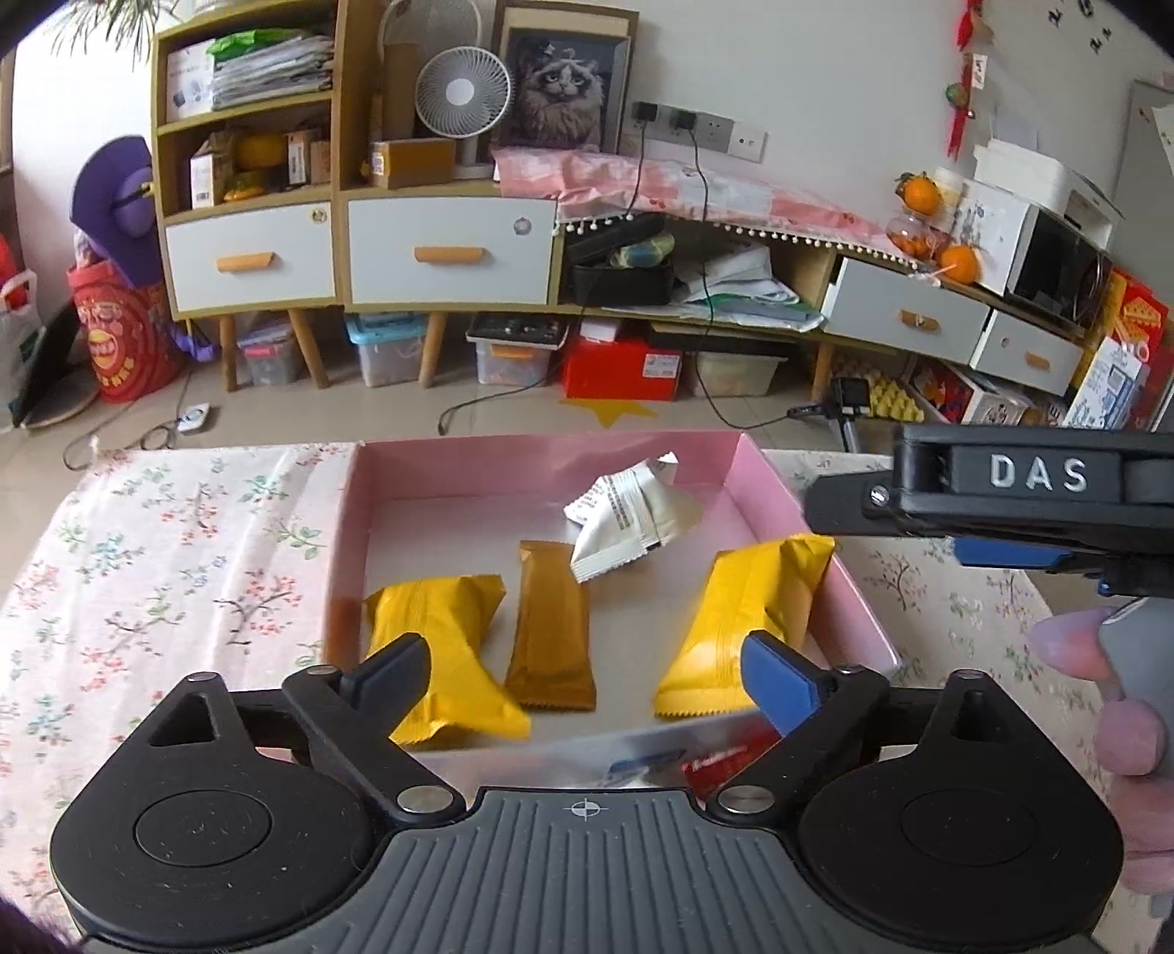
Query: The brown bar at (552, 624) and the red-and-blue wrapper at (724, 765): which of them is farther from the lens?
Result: brown bar
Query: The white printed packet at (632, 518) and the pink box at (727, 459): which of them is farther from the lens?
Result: pink box
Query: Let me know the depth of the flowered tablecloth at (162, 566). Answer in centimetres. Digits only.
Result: 26.6
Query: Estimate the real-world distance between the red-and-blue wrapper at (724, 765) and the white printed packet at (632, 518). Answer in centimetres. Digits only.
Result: 13.4
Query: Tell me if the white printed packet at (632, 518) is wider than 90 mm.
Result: no
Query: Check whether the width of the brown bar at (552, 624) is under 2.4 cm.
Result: no
